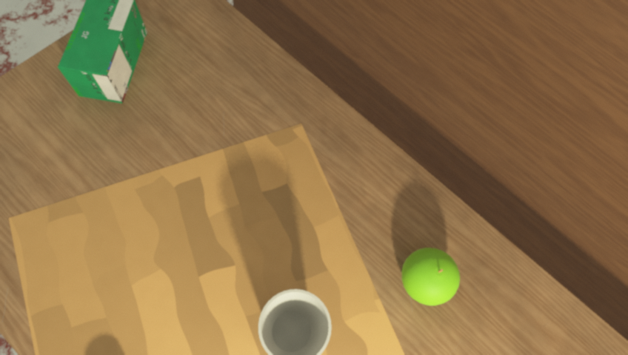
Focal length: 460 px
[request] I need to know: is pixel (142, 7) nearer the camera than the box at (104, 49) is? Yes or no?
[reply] no
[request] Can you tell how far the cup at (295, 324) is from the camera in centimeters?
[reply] about 58.5 centimeters
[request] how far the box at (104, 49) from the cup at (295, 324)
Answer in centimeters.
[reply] about 45.1 centimeters
